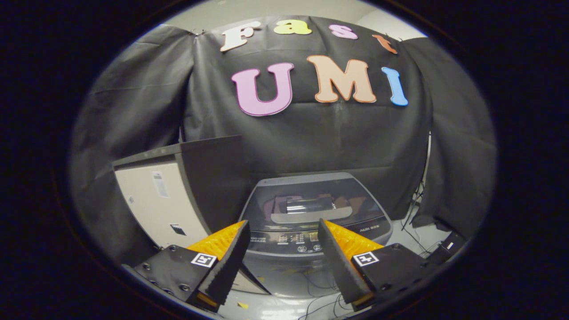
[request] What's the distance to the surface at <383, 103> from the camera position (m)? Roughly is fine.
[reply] About 0.57m
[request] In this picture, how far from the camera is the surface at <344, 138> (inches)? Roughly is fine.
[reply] About 25in
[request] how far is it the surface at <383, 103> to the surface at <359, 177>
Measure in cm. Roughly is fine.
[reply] About 47cm
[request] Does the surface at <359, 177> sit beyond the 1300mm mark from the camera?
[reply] No
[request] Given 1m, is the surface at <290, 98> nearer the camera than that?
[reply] Yes
